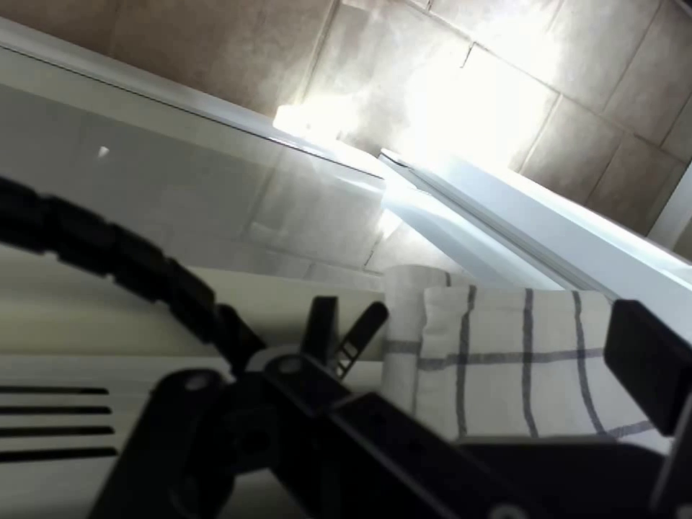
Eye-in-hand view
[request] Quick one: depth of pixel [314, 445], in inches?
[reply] Looks like 3.9 in.
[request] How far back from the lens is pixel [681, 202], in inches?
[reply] Close to 61.4 in.
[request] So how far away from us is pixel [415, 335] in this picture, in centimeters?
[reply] Looks like 16.9 cm.
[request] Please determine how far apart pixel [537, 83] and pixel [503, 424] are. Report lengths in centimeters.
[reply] Just about 112.0 cm.
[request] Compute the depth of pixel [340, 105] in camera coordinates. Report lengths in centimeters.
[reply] That's 96.6 cm.
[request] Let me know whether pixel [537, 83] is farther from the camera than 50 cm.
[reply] Yes.
